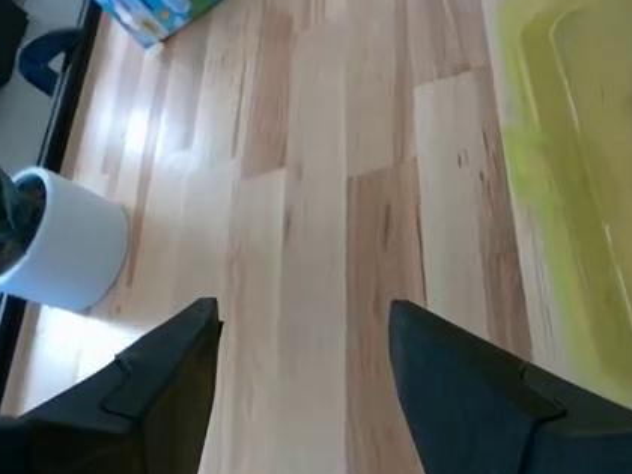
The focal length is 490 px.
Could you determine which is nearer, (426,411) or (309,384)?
(426,411)

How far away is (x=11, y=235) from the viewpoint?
325 millimetres

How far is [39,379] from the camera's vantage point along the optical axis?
1.202 ft

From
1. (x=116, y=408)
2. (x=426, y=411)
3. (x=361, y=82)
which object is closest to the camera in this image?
(x=116, y=408)

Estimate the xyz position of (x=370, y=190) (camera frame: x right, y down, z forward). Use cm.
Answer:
(3.1, -2.7, 28.4)

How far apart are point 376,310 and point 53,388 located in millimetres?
264

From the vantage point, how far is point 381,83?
1.018ft

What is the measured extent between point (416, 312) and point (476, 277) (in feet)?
0.481

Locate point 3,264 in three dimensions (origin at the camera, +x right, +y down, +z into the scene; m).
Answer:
(-0.230, 0.020, 0.336)

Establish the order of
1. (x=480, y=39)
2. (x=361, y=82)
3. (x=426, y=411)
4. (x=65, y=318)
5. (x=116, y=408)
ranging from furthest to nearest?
(x=65, y=318) → (x=361, y=82) → (x=480, y=39) → (x=426, y=411) → (x=116, y=408)

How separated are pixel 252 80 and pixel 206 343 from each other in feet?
1.060

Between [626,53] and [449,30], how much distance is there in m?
0.095

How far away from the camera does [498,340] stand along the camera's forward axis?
0.724 ft

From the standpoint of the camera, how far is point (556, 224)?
22.8 cm

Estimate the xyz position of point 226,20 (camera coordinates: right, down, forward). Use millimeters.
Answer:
(-79, -191, 424)

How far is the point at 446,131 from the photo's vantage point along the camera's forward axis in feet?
0.901

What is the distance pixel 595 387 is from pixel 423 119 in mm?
159

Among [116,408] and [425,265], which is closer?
[116,408]

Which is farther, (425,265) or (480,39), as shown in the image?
(480,39)

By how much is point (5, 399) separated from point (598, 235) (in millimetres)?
434

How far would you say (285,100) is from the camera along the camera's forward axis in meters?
0.348

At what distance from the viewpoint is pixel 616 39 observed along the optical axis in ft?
0.811

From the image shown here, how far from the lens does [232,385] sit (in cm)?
27.7
